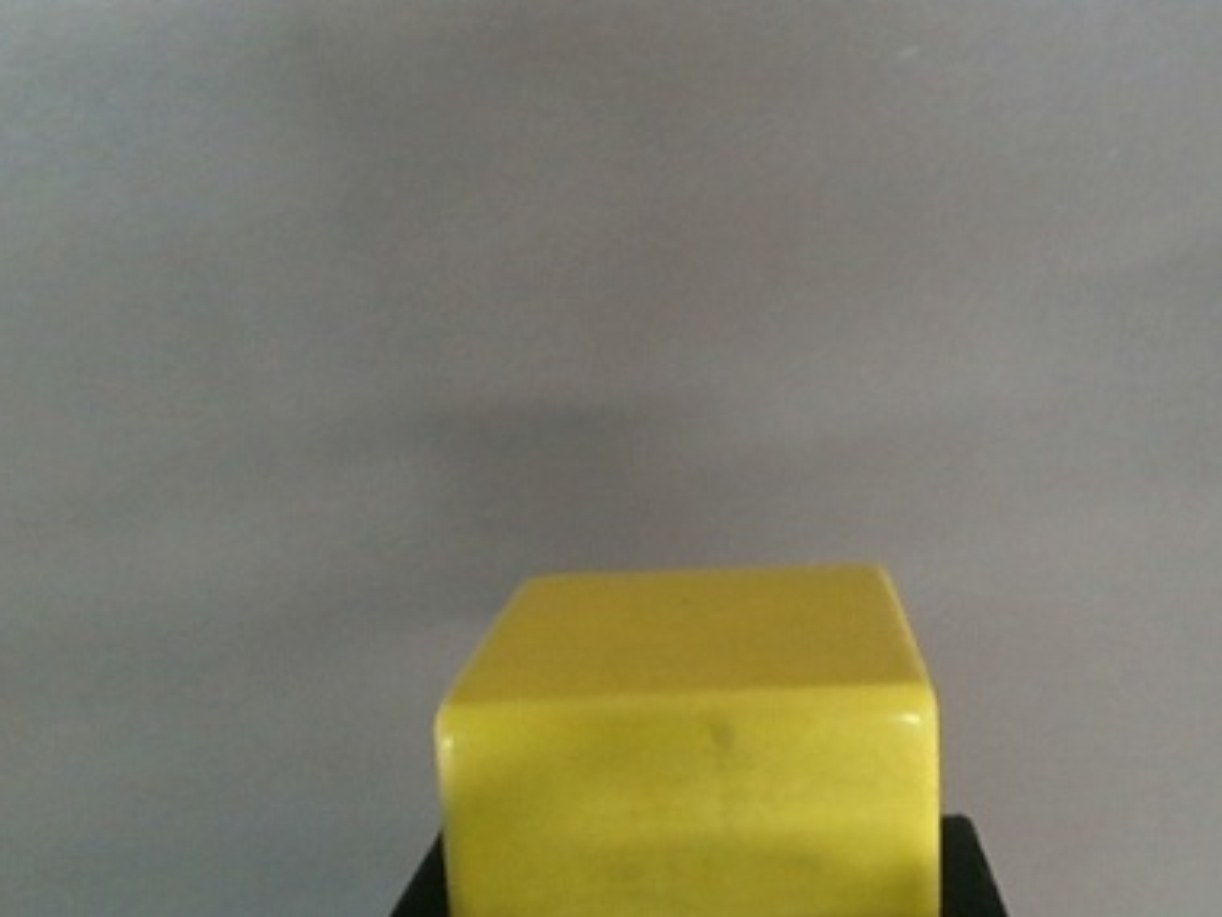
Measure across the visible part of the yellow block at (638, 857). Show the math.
Real span ≈ 5.1 cm
Opposite edges: (449, 865), (938, 846)
Span in pixels = sqrt((938 - 449)^2 + (865 - 846)^2) = 489 px
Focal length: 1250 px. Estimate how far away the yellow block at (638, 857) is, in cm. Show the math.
Distance = focal length * real span / span in pixels = 1250 * 5.1 / 489 = 13.0 cm
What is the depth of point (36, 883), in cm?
33.8
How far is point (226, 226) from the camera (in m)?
0.26
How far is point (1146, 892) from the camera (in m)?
0.33
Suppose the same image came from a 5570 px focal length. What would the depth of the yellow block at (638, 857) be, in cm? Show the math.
Distance = focal length * real span / span in pixels = 5570 * 5.1 / 489 = 58.1 cm
